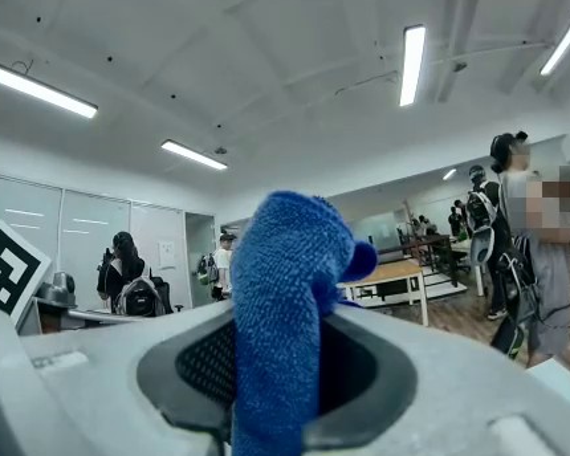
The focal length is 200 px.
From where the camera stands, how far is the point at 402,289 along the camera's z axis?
11.284 feet

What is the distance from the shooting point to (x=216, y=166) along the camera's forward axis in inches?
119.36

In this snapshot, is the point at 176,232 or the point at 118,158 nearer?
the point at 118,158

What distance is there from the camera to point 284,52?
77.11 inches

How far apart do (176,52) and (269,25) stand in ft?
3.816

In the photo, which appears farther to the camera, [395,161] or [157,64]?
[395,161]

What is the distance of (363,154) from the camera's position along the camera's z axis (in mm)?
3381

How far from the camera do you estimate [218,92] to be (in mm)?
2438

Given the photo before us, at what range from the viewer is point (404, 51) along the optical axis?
48.43 inches

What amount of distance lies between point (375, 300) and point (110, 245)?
14.225 ft

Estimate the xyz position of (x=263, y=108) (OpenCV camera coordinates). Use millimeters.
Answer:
(-360, -1963, 2910)

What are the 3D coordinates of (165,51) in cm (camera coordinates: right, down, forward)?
(-143.8, -204.7, 159.3)

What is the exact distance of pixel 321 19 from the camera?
152.3cm

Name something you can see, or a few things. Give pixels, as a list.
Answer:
- blue cloth (286, 322)

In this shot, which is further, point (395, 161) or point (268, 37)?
point (395, 161)

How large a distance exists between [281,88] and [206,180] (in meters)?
2.697

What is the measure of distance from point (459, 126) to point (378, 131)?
1.546m

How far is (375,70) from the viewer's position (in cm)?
223.2
